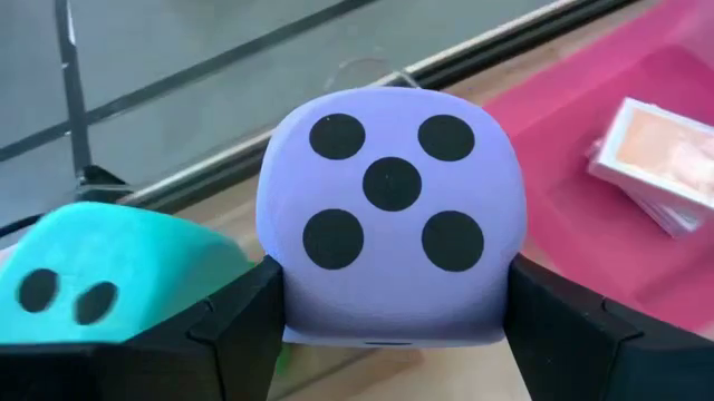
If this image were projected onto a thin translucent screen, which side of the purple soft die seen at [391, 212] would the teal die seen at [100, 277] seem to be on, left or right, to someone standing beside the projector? Left.
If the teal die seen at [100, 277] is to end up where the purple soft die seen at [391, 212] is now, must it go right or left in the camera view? Right.
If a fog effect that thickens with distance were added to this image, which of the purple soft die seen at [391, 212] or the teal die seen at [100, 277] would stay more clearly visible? The purple soft die.
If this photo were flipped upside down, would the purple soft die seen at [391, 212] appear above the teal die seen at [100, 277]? No.
